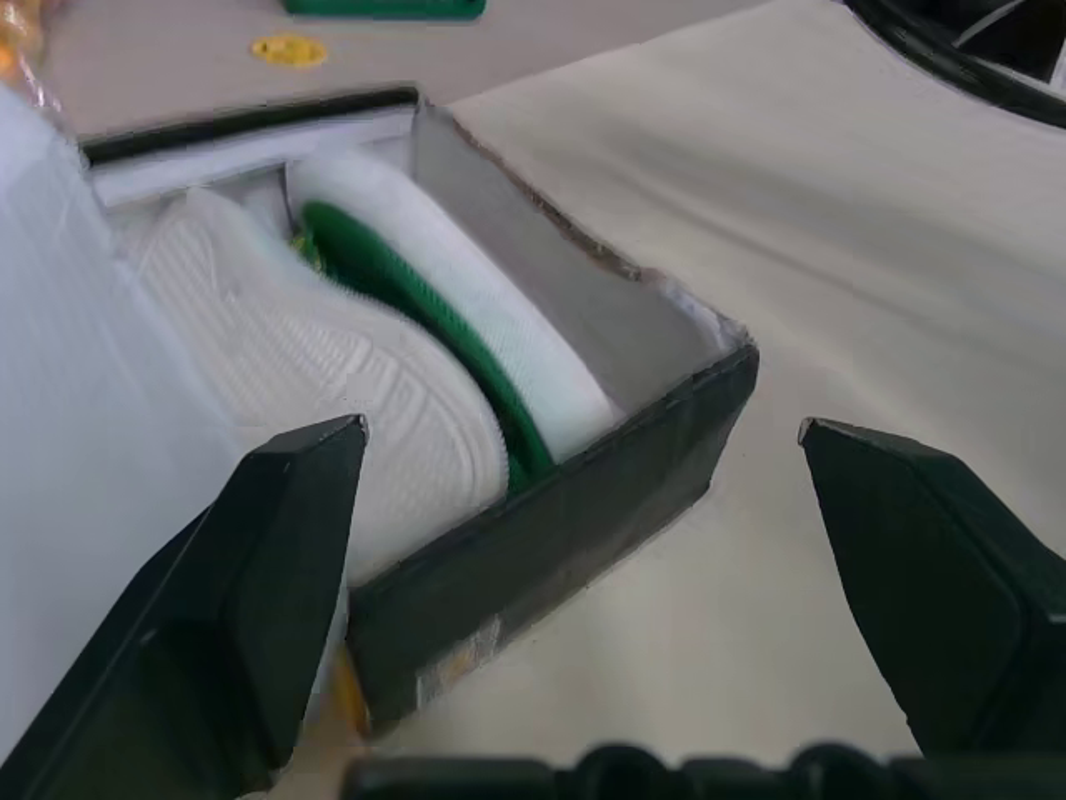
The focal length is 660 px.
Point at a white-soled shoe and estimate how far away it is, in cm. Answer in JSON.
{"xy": [297, 350], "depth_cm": 17.7}
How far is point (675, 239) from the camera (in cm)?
33.4
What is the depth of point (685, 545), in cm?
21.3
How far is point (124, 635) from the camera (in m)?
0.058
